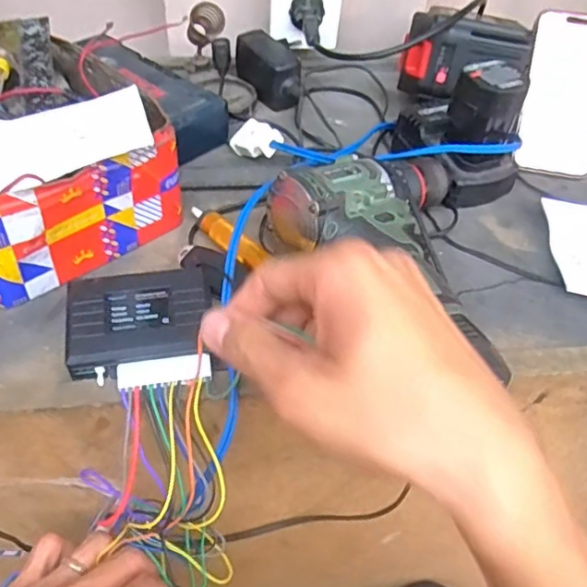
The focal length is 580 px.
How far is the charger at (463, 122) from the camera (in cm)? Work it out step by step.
Edge pixels: (470, 64), (470, 208)
Actual size ~ 11.7 cm
Size in pixels = 208 - 64 = 144 px
Depth = focal length * actual size / size in pixels = 580 * 11.7 / 144 = 47.1 cm
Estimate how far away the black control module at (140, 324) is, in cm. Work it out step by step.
Edge pixels: (65, 319), (213, 303)
Actual size ~ 9.0 cm
Size in pixels = sqrt((213 - 65)**2 + (319 - 303)**2) = 149 px
Depth = focal length * actual size / size in pixels = 580 * 9.0 / 149 = 35.0 cm
